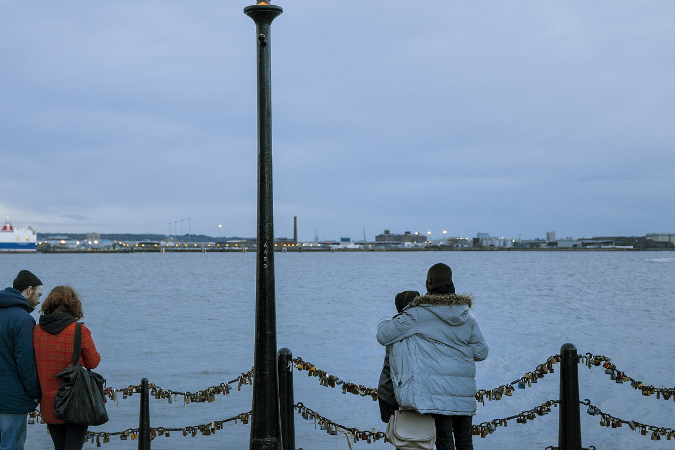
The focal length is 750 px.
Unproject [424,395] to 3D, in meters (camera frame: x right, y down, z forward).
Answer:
(0.69, 1.36, 6.26)

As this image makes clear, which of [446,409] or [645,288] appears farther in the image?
[645,288]

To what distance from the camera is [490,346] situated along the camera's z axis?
32.5m

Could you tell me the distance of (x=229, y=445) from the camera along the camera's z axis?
1484cm

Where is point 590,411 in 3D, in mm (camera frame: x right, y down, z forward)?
(2678, 1984, 8483)

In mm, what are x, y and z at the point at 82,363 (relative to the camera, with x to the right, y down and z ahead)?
(-2234, 1218, 6509)

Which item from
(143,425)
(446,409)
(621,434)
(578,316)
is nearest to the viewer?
(446,409)

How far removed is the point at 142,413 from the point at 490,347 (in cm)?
2608

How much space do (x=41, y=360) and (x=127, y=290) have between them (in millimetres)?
72018

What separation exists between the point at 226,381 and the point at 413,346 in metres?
19.6

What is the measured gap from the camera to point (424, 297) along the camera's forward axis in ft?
20.8

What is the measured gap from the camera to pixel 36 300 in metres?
6.63

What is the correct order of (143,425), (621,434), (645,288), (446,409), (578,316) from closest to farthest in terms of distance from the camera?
(446,409) < (143,425) < (621,434) < (578,316) < (645,288)

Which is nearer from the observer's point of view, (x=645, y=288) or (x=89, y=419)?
(x=89, y=419)

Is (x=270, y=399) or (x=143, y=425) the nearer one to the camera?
(x=270, y=399)

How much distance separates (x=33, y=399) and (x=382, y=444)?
8.52 m

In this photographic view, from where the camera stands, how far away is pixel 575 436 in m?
7.48

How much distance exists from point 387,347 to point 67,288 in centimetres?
280

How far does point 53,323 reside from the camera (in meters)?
6.32

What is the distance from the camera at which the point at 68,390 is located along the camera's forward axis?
6295mm

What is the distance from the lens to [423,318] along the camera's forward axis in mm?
6340

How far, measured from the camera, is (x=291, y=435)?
7.75m

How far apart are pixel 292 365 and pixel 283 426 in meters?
0.61
